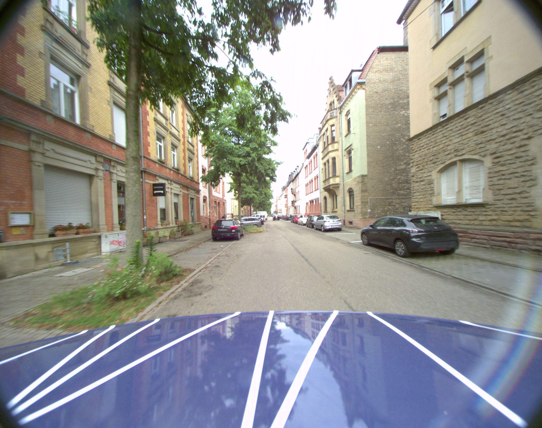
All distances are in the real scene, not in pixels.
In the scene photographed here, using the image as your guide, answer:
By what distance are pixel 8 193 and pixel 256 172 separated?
1638cm

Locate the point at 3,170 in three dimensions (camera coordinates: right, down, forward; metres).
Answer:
(-7.25, -1.25, 5.14)

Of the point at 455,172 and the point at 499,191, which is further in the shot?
the point at 455,172

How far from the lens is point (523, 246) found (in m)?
5.82

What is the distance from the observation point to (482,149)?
687 centimetres

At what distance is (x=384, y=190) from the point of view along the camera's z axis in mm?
15808

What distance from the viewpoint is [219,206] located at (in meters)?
28.1

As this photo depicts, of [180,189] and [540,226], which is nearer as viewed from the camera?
[540,226]

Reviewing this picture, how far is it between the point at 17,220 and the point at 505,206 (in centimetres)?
1493

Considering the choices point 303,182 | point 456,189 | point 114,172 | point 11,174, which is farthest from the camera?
point 303,182

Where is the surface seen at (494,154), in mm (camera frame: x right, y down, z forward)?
(7616, -2120, 6528)

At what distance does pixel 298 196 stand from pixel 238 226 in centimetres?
3592

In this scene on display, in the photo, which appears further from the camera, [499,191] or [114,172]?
[114,172]

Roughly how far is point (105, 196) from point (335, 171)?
22199 millimetres

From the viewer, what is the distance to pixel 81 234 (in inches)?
281

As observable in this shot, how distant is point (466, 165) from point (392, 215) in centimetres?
878

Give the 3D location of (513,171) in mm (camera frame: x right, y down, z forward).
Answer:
(7669, -1430, 6059)

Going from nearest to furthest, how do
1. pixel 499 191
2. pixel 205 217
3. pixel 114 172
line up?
1. pixel 499 191
2. pixel 114 172
3. pixel 205 217

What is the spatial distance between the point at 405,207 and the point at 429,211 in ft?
24.5

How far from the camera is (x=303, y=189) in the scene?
45538mm

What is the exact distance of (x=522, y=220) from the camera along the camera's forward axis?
5876 millimetres

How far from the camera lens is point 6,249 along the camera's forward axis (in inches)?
200

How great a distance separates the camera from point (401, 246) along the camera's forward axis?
21.6 feet
